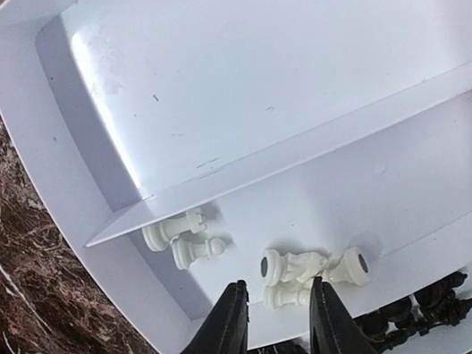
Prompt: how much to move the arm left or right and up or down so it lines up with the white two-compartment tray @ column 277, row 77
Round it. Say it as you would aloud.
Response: left zero centimetres and up six centimetres

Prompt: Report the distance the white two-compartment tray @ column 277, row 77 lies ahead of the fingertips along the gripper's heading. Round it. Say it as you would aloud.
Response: six centimetres

